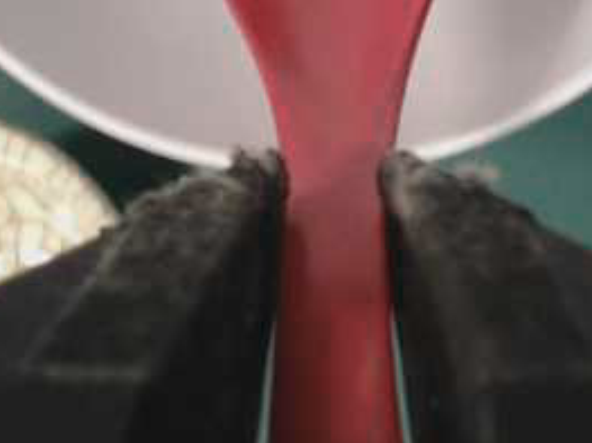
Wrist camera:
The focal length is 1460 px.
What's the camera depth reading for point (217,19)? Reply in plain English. 237 mm or so.
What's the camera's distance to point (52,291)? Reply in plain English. It's about 104 mm away.
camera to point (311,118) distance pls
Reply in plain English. Roughly 165 mm from the viewpoint.
